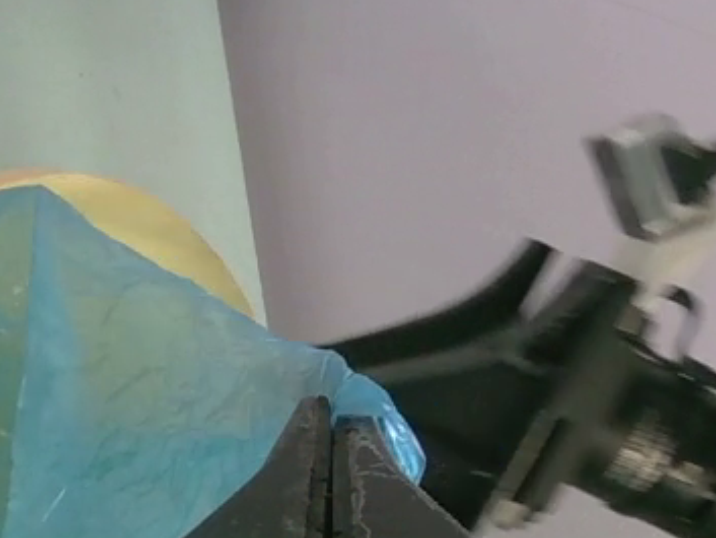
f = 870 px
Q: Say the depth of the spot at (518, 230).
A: 32.5 in.
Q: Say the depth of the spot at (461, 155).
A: 33.4 in.
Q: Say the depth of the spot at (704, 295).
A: 29.8 in.
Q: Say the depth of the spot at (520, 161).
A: 32.4 in.
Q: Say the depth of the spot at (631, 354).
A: 11.7 in.
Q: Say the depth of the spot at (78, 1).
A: 27.4 in.
